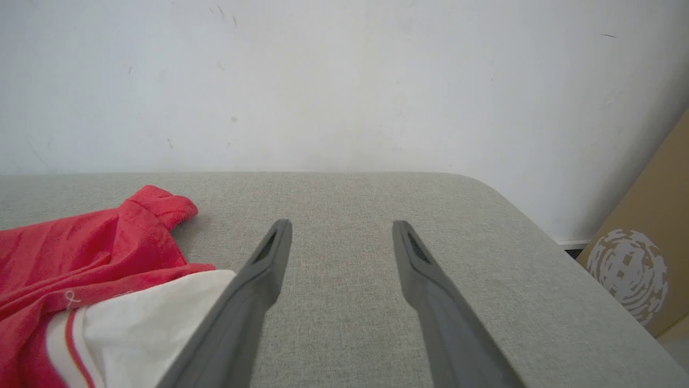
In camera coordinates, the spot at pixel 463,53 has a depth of 440mm.
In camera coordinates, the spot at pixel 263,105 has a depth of 464mm.
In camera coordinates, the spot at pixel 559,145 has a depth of 548mm.
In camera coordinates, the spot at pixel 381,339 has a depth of 186mm.
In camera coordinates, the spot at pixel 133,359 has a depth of 150mm.
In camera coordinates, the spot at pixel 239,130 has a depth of 484mm.
